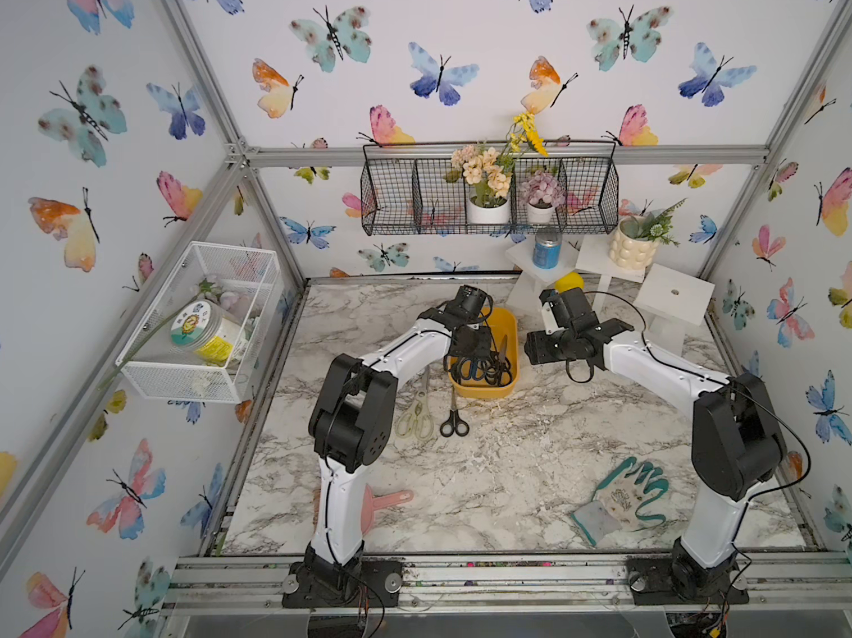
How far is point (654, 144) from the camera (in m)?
0.966
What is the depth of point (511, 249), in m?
1.096
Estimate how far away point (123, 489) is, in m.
0.675
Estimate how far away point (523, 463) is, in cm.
89.6
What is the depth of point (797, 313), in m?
0.904
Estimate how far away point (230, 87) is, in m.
0.865
